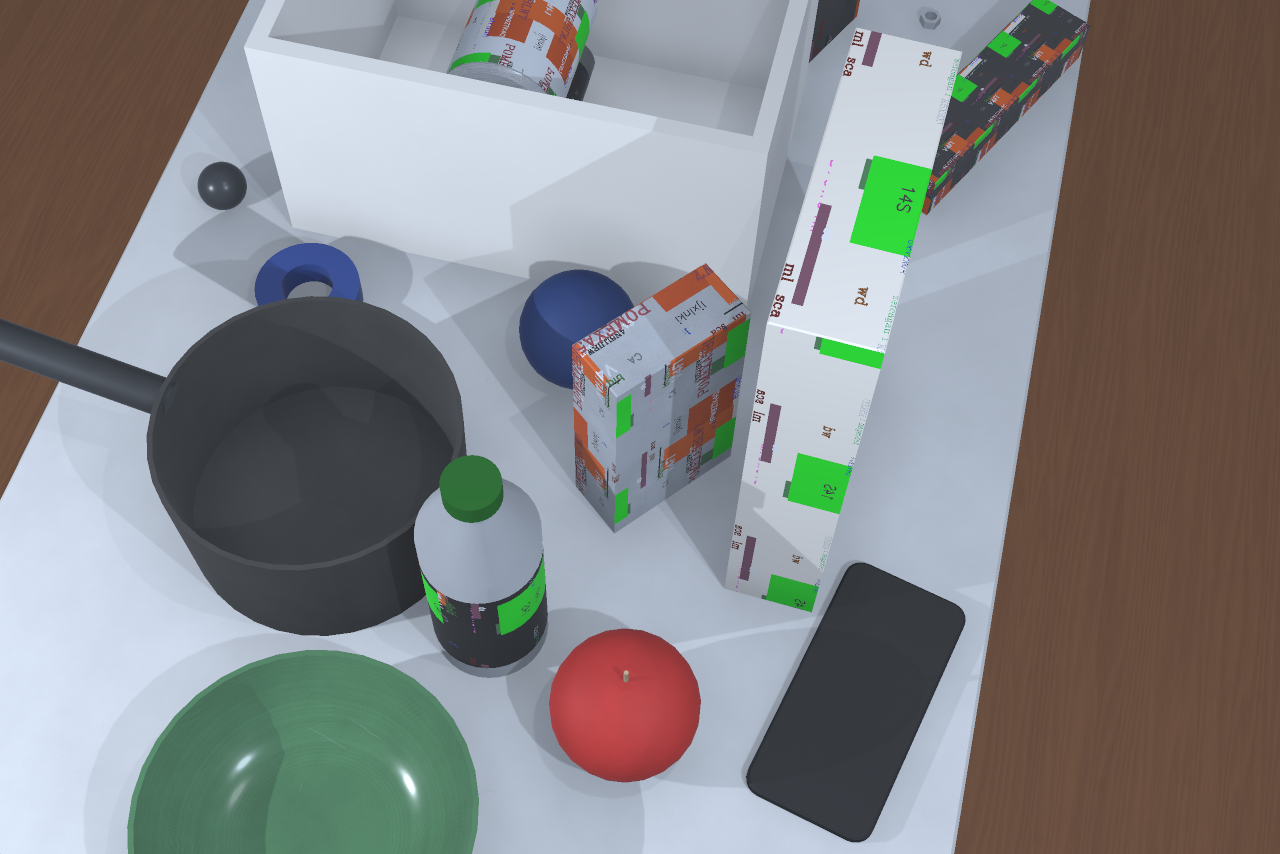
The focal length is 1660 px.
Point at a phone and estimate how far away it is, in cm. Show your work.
Location: (856, 702)
Edge pixels: (801, 817), (915, 585)
Size in the image = sqrt((915 - 801)^2 + (817 - 585)^2) = 258 px
True size: about 15.2 cm
Distance from the camera = focal length * true size / size in the image = 1660 * 15.2 / 258 = 97.8 cm
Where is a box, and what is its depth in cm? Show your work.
Location: (836, 312)
Edge pixels: (773, 301), (889, 332)
Size in the image = sqrt((889 - 773)^2 + (332 - 301)^2) = 120 px
True size: about 5.2 cm
Distance from the camera = focal length * true size / size in the image = 1660 * 5.2 / 120 = 71.9 cm
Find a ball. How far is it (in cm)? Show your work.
Location: (567, 319)
Edge pixels: (533, 366), (601, 274)
Size in the image = sqrt((601 - 533)^2 + (366 - 274)^2) = 114 px
True size: about 6.7 cm
Distance from the camera = focal length * true size / size in the image = 1660 * 6.7 / 114 = 97.6 cm
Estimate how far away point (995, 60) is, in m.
1.12
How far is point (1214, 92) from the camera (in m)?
2.12
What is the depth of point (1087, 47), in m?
2.16
